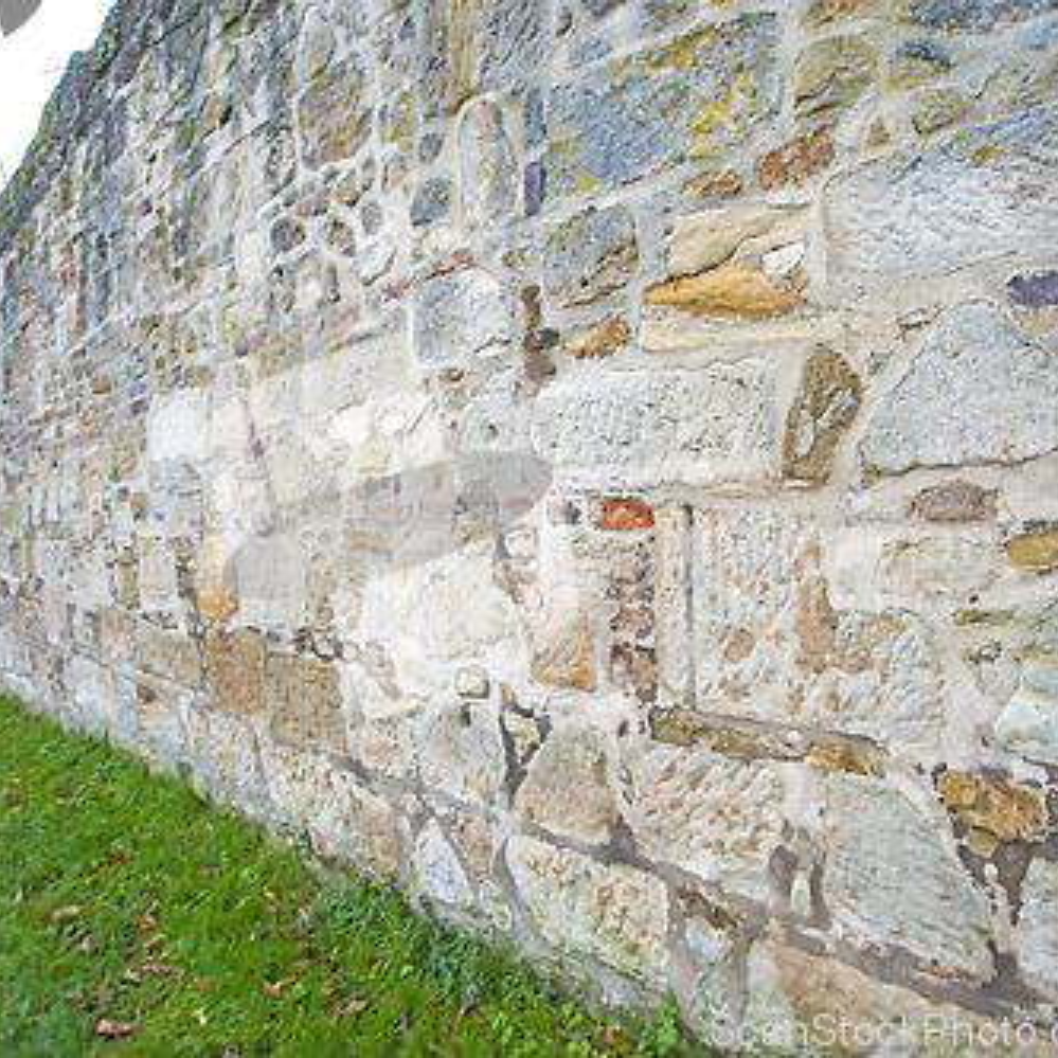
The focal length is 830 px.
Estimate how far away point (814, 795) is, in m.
1.21
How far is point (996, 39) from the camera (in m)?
1.05
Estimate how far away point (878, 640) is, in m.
1.15
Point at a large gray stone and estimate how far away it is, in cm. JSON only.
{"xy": [980, 398], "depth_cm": 107.4}
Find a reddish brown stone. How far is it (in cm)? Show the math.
Position in the image: (725, 293)
Endpoints: (646, 293), (802, 303)
Size in the image = √((802 − 646)² + (303 − 293)²) = 156 px
True size ≈ 23.8 cm
Distance from the camera = focal length × true size ÷ size in the image = 830 × 23.8 ÷ 156 = 126.6 cm
